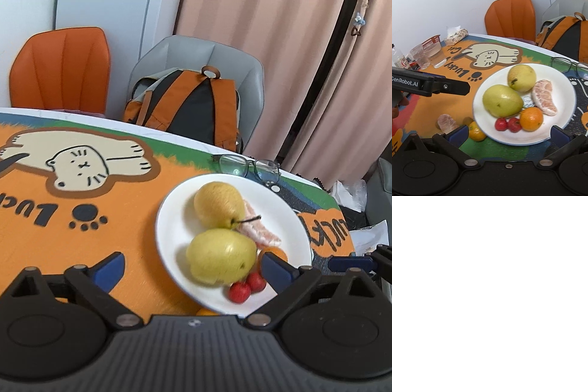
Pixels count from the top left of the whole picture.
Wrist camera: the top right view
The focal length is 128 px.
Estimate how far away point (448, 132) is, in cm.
23.2
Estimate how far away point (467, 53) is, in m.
0.532
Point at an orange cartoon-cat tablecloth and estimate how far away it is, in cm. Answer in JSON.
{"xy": [424, 108], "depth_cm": 34.4}
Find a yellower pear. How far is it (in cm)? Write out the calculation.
Position in the image: (522, 77)
Endpoints: (522, 64), (522, 92)
Apparent size = 92 - 64 = 28 px
True size ≈ 5.8 cm
Depth = focal length * true size / apparent size = 128 * 5.8 / 28 = 26.5 cm
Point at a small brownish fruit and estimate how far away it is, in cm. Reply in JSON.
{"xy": [468, 120], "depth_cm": 25.4}
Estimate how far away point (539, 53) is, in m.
0.412
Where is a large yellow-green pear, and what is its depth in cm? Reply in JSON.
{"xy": [502, 100], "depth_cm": 22.1}
